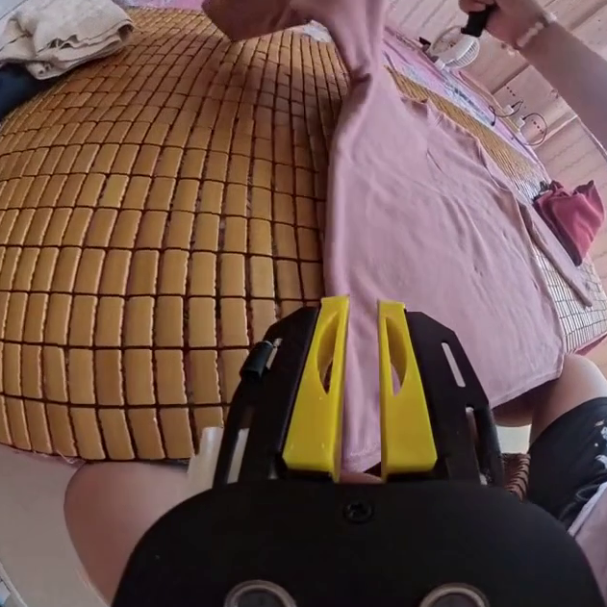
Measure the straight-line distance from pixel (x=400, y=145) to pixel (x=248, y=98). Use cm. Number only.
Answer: 26.3
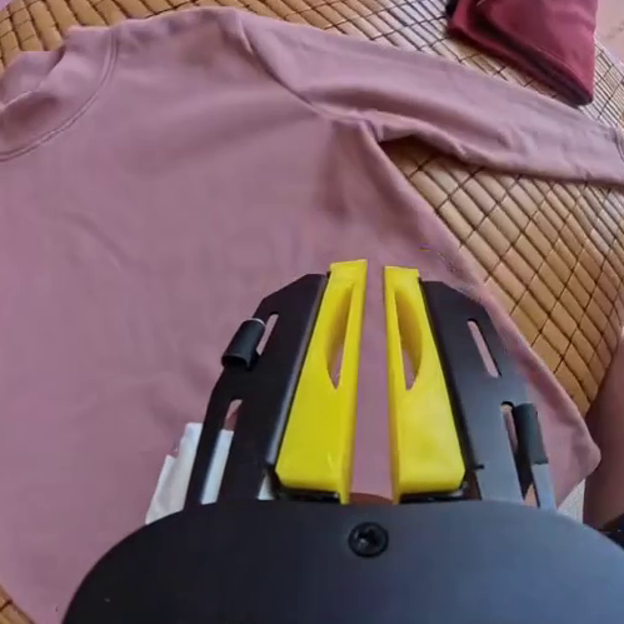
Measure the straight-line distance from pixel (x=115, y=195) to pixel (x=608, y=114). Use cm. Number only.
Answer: 71.2
